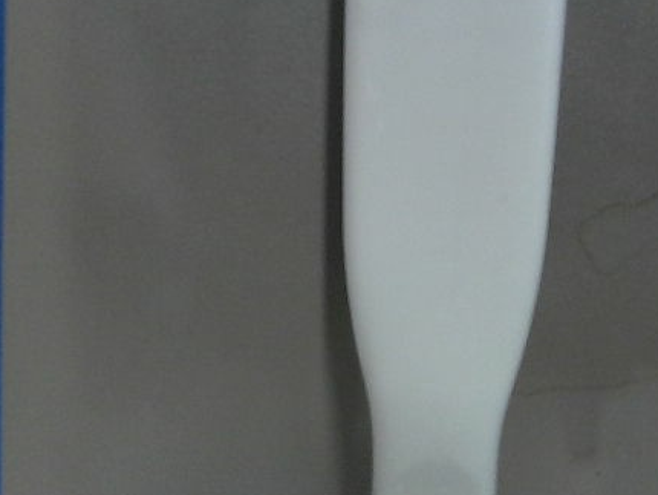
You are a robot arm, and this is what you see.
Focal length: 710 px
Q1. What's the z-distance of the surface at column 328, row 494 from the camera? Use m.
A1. 0.195 m

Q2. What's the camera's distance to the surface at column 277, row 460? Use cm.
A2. 19.5 cm

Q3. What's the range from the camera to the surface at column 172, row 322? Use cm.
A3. 19.1 cm

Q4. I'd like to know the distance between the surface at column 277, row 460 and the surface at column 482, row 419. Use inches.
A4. 2.6 in

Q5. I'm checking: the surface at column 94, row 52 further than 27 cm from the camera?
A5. no

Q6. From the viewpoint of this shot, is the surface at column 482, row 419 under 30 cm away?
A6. yes

